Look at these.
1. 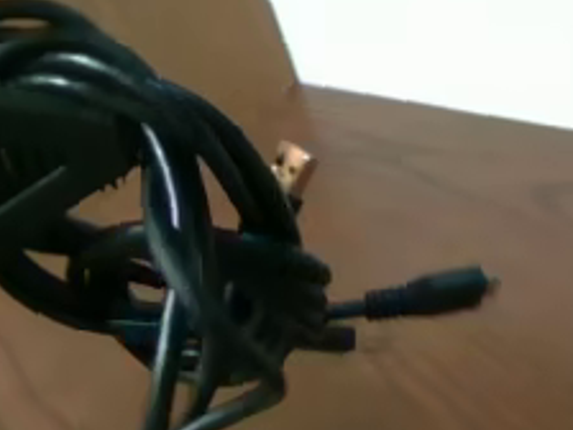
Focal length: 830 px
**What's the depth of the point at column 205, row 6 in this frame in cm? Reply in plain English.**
109 cm from the camera.

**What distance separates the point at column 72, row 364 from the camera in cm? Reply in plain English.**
It's about 78 cm away.

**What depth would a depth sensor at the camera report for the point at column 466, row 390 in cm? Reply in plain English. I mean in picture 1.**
The camera is 58 cm from the point at column 466, row 390.

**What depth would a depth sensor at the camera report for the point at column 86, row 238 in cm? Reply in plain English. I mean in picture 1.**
Around 22 cm.

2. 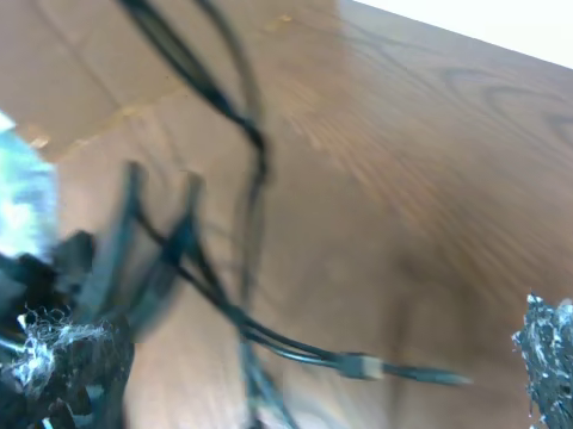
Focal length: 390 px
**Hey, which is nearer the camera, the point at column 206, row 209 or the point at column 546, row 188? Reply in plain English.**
It looks like the point at column 546, row 188 is nearer.

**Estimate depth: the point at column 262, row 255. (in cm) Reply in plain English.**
Maybe 52 cm.

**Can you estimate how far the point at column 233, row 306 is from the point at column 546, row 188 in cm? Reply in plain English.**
I get 39 cm.

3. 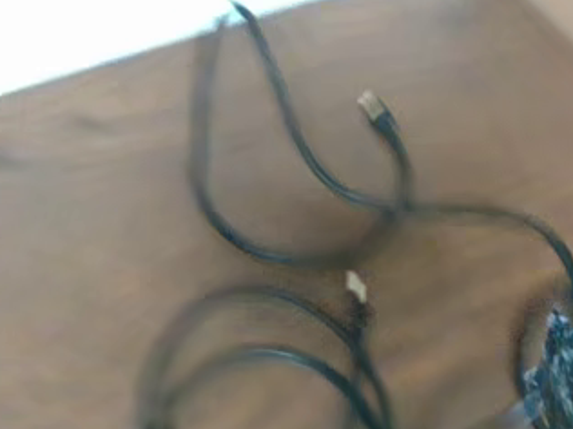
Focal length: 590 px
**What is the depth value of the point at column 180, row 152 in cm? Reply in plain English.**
45 cm, roughly.

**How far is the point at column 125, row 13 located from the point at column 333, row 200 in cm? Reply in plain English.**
It comes to 24 cm.

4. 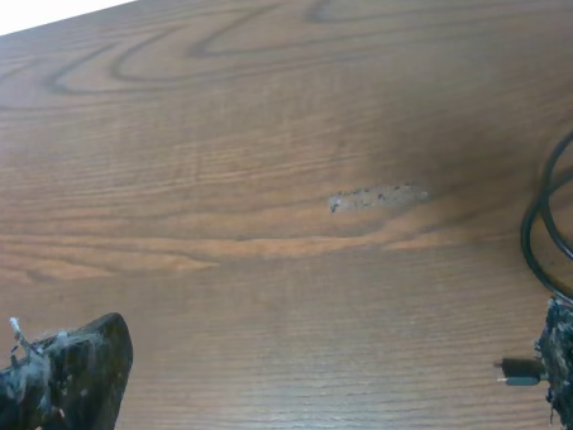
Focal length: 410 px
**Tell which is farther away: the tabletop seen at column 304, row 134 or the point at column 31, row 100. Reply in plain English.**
Looks like the point at column 31, row 100.

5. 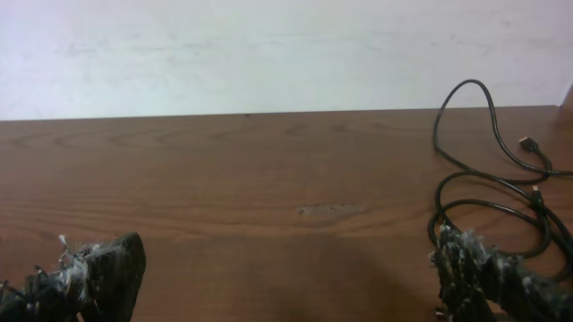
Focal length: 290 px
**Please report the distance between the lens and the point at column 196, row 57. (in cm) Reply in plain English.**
57 cm.

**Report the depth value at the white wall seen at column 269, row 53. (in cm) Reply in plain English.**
Depth: 57 cm.

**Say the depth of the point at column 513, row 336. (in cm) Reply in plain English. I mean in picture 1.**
Depth: 61 cm.

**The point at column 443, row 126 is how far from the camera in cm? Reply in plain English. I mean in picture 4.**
The camera is 34 cm from the point at column 443, row 126.

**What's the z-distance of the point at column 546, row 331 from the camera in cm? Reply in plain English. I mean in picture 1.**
Close to 60 cm.

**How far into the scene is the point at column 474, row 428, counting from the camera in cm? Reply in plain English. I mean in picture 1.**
It's roughly 55 cm from the lens.

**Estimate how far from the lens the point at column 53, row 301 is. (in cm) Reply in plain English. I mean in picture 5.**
Close to 6 cm.

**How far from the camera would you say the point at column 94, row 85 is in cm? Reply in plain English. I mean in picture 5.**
Approximately 60 cm.

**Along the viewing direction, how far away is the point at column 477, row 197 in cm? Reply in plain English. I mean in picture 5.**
I'd say 37 cm.

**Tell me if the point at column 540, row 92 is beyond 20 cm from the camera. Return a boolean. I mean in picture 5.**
True

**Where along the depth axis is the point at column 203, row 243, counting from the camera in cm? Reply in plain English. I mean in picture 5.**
The camera is 32 cm from the point at column 203, row 243.

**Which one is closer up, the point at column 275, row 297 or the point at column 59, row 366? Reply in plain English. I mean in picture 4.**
The point at column 59, row 366, I think.

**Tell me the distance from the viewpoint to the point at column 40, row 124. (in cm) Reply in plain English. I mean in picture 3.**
Around 47 cm.

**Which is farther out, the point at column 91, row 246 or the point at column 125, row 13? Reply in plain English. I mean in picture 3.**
The point at column 125, row 13, by depth.

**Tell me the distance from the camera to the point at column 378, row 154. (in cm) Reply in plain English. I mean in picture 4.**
Approximately 35 cm.

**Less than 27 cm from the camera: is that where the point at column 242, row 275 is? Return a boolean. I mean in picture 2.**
False

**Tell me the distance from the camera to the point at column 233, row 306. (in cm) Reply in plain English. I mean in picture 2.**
The camera is 48 cm from the point at column 233, row 306.

